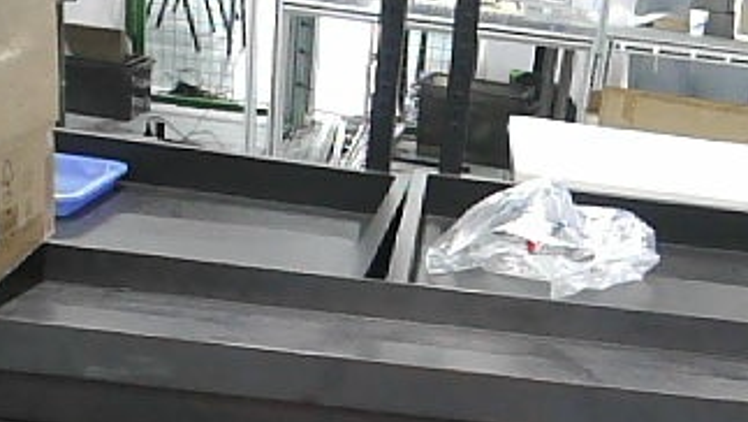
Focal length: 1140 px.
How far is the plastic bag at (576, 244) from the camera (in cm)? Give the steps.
Physical size ≈ 28.4 cm
Edges: (459, 220), (659, 261)
Size in the image = √((659 − 459)² + (261 − 220)²) = 204 px
Distance from the camera = focal length × physical size / size in the image = 1140 × 28.4 / 204 = 158.7 cm
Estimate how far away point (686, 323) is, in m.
1.07
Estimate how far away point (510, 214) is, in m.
1.57
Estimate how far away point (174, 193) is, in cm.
173.6
